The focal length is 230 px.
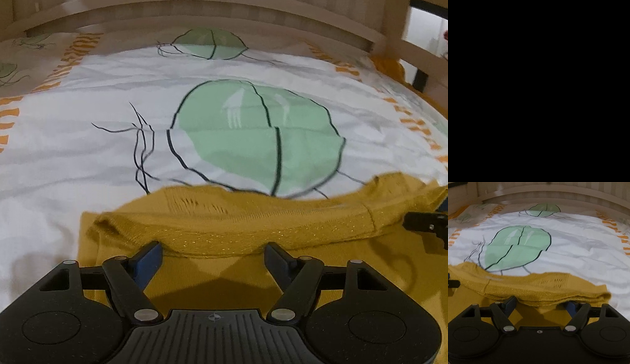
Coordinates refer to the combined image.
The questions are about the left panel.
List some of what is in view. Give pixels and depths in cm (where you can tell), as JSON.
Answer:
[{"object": "mustard-yellow knitted garment", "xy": [247, 222], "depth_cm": 15.4}, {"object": "white duvet", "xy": [60, 159], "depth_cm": 21.6}, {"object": "wooden rail", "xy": [428, 63]}]

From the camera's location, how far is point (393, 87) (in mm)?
592

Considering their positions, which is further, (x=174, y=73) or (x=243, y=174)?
(x=174, y=73)

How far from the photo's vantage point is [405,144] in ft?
1.033

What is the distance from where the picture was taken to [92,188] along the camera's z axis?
7.52 inches

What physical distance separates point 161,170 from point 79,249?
0.381 ft

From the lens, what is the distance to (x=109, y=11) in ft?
2.183

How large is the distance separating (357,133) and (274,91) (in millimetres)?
143

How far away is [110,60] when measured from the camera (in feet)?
1.563

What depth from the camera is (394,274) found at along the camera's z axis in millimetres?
144

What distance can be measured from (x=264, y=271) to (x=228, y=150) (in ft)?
0.487

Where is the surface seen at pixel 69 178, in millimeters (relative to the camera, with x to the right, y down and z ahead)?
(-153, -5, 194)

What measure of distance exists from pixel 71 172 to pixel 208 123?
17.5 centimetres

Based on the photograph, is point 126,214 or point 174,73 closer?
point 126,214

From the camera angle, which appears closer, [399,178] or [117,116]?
[399,178]

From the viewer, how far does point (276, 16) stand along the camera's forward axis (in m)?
0.799

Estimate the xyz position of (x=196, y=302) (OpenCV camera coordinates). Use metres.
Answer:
(-0.016, 0.073, 0.126)

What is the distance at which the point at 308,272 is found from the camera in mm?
86
